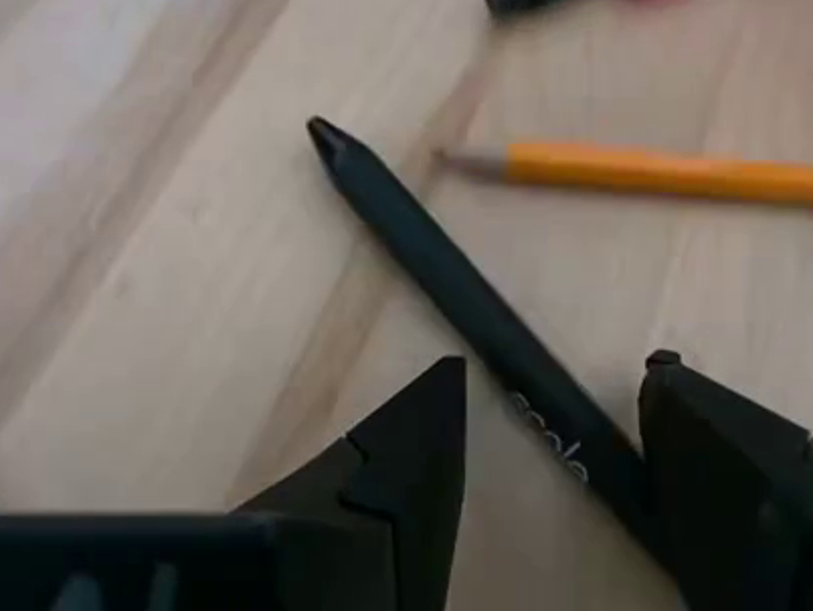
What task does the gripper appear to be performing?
The gripper appears to be positioning itself to grasp a black pen.

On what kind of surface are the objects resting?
A light wooden surface

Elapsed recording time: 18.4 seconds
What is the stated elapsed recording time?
18.4 seconds

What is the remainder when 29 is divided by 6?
The remainder when 29 is divided by 6 is 5.

How long is the black pen at pixel (443, 296) from one end to the other? A rough figure will do. Say it as you would aloud.
Nine centimetres

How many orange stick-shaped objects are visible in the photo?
One

